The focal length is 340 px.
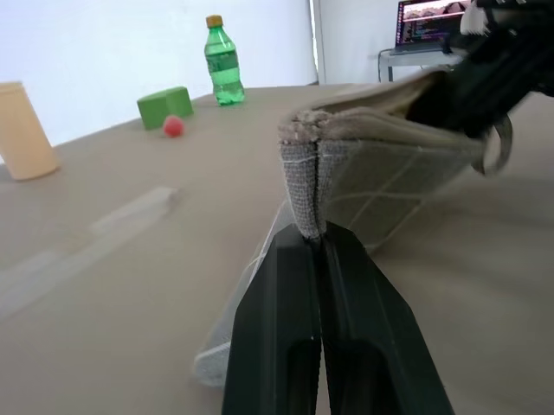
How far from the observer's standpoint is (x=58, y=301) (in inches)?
8.63

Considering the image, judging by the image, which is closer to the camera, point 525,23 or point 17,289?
point 525,23

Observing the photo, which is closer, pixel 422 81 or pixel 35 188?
pixel 422 81

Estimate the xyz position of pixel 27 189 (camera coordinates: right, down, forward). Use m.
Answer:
(-0.342, -0.027, 0.452)

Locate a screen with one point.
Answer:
(430, 20)

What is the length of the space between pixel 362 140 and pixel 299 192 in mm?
22

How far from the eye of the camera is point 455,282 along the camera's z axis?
0.553 ft

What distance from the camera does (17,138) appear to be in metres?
0.460

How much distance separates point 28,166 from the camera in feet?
1.570

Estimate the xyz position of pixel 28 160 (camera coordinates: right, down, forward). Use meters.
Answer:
(-0.356, -0.070, 0.475)

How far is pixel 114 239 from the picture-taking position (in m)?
0.282

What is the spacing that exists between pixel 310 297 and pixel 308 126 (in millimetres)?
34

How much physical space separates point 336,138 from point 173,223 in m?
0.236

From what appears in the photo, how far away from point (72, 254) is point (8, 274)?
4.8cm

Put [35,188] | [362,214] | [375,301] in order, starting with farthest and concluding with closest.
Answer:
[35,188] → [362,214] → [375,301]

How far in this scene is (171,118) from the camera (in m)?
0.566

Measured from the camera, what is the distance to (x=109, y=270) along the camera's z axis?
9.48 inches

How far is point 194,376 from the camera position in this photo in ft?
0.479
